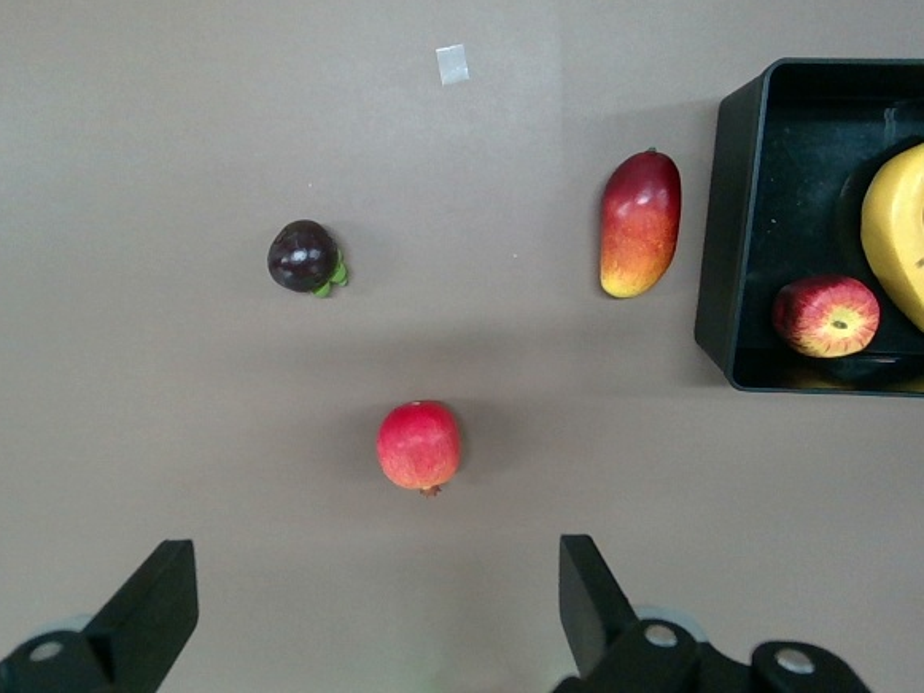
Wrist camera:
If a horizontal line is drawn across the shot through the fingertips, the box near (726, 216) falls above it.
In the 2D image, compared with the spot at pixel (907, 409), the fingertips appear lower.
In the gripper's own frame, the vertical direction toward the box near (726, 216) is up.
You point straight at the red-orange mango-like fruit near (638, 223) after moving 0.183 meters to the right and 0.109 meters up.
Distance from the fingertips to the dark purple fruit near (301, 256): 0.377 meters.
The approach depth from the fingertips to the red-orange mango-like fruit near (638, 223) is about 0.335 meters.
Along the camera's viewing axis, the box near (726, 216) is 0.488 meters out.
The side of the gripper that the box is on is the right.
